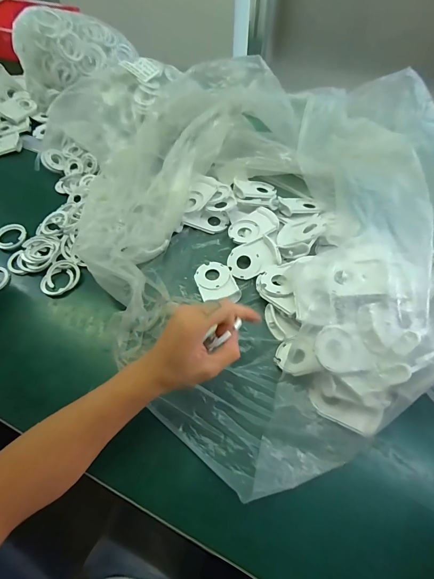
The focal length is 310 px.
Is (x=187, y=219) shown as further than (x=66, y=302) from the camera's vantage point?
Yes

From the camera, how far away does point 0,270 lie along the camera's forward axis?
510 millimetres

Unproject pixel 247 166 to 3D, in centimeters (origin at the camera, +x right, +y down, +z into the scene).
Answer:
(6.0, -23.9, 60.3)

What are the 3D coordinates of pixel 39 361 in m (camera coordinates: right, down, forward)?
(-0.265, 0.108, 0.465)

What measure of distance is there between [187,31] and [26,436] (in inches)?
89.87

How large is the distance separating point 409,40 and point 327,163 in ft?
5.312

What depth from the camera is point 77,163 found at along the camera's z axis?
0.642 meters

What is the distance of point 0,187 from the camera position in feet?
2.225

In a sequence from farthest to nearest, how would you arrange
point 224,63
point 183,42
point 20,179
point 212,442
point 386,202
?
point 183,42 → point 20,179 → point 224,63 → point 386,202 → point 212,442

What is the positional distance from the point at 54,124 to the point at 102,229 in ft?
0.934

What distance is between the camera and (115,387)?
1.080ft

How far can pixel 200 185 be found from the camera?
1.845 feet

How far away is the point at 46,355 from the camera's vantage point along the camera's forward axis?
0.463 m

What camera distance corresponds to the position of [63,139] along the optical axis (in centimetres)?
65.9

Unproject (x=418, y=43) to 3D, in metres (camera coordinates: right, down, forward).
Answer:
(1.032, -1.262, 1.593)

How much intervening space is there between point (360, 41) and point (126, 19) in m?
1.240

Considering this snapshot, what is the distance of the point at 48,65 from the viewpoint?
697mm

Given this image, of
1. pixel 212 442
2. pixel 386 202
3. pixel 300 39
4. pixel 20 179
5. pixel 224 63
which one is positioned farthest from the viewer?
pixel 300 39

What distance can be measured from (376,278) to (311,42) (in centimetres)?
186.0

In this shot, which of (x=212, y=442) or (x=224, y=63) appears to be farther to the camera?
(x=224, y=63)

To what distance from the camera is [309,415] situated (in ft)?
1.233

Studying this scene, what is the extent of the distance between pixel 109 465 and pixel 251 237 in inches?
15.15

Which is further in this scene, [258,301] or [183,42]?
[183,42]
